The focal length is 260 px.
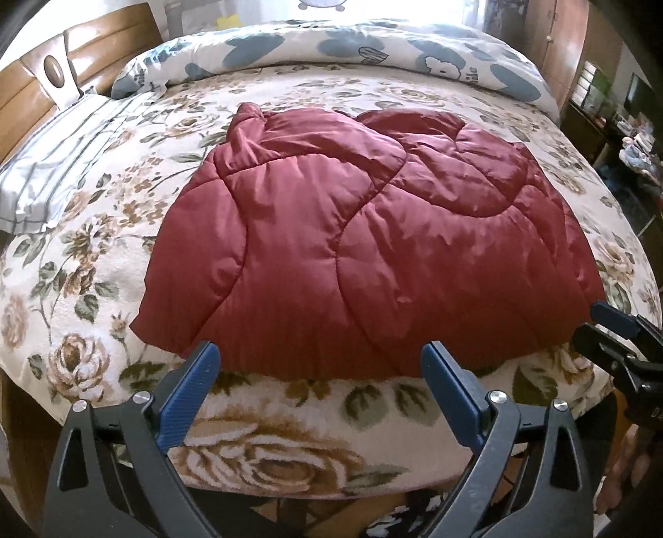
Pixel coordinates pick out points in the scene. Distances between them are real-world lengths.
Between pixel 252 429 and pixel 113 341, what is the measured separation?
0.189 m

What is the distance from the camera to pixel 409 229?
0.168m

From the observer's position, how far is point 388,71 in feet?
2.140

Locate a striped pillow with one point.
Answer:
[62,157]

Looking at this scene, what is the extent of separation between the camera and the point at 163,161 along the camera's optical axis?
1.315ft

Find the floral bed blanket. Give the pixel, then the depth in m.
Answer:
[269,435], 0.179 m

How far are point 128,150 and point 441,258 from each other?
69.1cm

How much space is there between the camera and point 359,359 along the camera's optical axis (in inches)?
6.14

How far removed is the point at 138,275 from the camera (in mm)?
264

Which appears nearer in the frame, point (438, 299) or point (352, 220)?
point (438, 299)

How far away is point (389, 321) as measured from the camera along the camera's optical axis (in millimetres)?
150

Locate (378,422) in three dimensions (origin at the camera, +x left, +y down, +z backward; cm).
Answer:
(-4.9, 12.7, -18.3)

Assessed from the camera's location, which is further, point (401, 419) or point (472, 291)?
point (401, 419)

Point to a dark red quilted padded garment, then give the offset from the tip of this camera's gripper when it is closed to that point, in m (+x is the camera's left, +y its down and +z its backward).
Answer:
(356, 248), offset (-0.025, -0.049, -0.035)

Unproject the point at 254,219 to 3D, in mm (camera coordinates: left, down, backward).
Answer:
(46, -37, -177)

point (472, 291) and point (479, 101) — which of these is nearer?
point (472, 291)

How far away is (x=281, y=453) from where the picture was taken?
0.576 ft

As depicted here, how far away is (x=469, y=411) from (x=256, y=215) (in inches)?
6.74

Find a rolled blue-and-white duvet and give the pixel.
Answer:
(373, 46)

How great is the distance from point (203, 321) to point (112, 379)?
0.556 feet

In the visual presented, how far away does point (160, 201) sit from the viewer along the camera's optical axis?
0.341m
